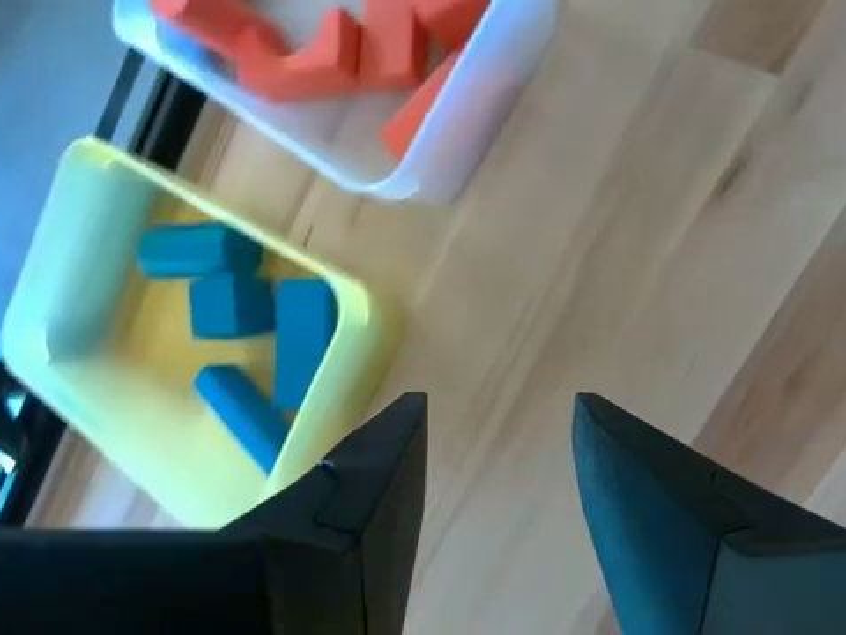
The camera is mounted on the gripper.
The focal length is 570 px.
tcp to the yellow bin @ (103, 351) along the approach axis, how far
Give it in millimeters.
215 mm more.
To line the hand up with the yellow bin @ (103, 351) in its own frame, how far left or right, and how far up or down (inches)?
Shift 8.7 in left and 3.0 in down.
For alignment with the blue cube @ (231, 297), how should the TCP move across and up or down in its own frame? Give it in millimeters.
It's 122 mm left and 29 mm down.
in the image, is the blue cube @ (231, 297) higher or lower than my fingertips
The blue cube @ (231, 297) is higher in the image.
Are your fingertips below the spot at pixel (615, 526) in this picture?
No.
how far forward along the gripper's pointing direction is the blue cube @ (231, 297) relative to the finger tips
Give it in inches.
Something like 6.8 in.
